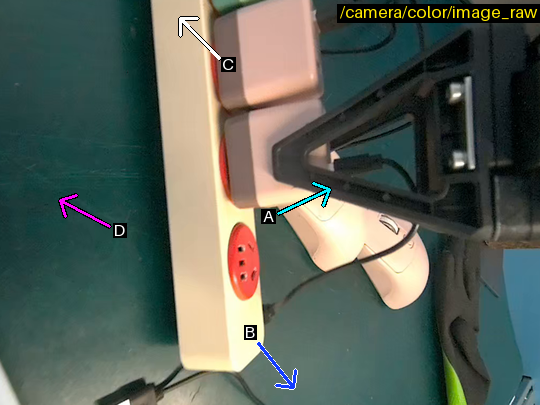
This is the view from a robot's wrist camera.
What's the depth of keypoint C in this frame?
Around 16.0 centimetres.
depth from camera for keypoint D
Around 15.2 centimetres.
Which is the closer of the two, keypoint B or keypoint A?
Keypoint A.
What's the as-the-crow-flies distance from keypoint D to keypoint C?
Around 9.5 centimetres.
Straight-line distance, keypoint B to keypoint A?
Around 16.0 centimetres.
